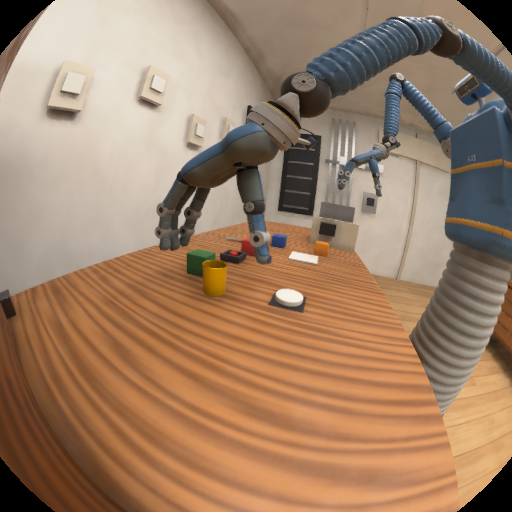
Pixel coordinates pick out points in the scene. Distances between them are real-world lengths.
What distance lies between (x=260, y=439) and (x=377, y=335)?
0.261m

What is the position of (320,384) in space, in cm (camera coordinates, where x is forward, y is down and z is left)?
(18.7, 15.0, -7.5)

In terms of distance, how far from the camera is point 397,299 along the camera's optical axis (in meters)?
2.256

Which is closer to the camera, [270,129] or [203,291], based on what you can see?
[270,129]

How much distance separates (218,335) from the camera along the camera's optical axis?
262mm

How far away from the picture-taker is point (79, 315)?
0.222 metres

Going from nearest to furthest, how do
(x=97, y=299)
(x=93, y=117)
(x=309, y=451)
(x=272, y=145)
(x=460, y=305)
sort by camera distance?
(x=309, y=451)
(x=272, y=145)
(x=97, y=299)
(x=460, y=305)
(x=93, y=117)

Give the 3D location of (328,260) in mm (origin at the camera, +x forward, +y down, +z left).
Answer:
(702, 17, -272)

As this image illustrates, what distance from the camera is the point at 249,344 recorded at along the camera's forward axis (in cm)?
25.1

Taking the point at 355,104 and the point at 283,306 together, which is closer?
the point at 283,306

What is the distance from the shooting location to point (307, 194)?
322.4 cm

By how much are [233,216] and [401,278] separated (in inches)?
130.05

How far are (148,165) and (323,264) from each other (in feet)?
3.703

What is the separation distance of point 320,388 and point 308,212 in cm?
337.6

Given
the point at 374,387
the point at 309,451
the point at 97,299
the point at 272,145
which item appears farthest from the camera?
the point at 97,299

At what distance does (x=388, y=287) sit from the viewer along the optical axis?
2.669 metres

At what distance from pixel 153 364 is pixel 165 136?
4.434ft

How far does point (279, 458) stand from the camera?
0.101 m

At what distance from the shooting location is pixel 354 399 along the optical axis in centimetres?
16.0

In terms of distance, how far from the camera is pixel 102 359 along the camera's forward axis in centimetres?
16.6

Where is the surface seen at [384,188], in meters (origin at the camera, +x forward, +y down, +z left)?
(2.820, -1.197, -2.278)

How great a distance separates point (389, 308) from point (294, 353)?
0.286 metres

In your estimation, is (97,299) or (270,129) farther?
(97,299)
